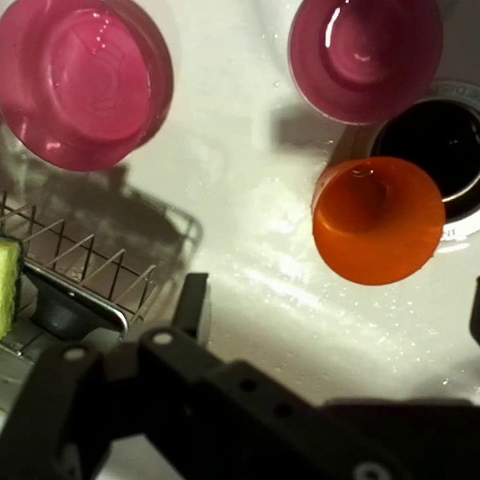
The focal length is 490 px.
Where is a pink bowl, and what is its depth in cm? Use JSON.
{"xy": [363, 42], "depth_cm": 31.1}
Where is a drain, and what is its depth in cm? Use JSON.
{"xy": [458, 135], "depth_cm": 32.6}
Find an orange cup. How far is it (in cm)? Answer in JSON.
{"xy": [378, 207], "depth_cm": 35.2}
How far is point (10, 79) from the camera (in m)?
0.357
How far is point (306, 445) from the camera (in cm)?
7.4
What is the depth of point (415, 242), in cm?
29.5
